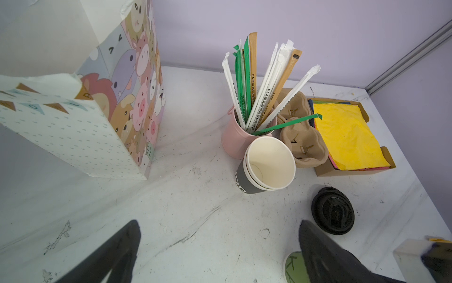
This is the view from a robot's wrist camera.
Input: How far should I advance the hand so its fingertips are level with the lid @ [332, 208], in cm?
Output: around 19.3 cm
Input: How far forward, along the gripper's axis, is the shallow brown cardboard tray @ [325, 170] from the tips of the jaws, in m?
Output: around 0.261 m
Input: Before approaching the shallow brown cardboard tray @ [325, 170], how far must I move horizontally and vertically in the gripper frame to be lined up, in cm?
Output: right by 26.0 cm, then down by 15.7 cm
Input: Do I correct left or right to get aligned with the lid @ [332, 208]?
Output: right
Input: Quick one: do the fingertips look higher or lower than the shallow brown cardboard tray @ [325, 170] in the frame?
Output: lower
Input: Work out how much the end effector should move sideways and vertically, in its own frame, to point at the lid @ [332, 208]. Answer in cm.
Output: right by 25.0 cm, then down by 20.7 cm
